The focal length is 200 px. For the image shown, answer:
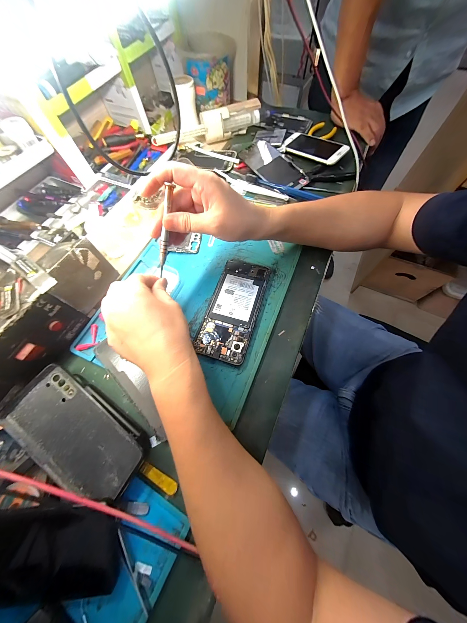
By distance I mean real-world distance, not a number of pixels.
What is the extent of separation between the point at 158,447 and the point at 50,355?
0.179 meters

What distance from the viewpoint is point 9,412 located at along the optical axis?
0.226m

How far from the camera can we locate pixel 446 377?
0.239m

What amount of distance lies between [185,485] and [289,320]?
8.45 inches

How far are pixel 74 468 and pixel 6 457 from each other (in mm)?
88

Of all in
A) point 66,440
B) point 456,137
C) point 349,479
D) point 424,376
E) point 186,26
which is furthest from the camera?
point 456,137

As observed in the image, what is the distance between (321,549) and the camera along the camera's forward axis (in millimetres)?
673

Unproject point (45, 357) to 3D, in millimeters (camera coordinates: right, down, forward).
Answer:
(-234, 58, 251)

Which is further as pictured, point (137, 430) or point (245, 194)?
point (245, 194)

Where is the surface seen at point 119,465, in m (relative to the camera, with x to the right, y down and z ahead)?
(-0.118, 0.160, 0.209)

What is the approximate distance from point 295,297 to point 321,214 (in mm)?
118

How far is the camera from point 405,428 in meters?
0.236

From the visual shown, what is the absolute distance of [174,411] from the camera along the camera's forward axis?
0.581 ft

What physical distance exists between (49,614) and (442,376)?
0.448 meters

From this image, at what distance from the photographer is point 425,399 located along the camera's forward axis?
0.789 ft

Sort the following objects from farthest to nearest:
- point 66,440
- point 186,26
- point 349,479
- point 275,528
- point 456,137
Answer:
1. point 456,137
2. point 186,26
3. point 349,479
4. point 66,440
5. point 275,528

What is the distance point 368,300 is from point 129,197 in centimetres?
121.0

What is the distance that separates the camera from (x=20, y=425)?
222 millimetres

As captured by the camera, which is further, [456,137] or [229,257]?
[456,137]

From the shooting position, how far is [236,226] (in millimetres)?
242

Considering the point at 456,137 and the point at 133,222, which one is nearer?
the point at 133,222

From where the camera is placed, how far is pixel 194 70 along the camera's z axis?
448 millimetres

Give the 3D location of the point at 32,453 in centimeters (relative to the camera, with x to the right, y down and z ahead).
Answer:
(-21.1, 14.9, 21.1)
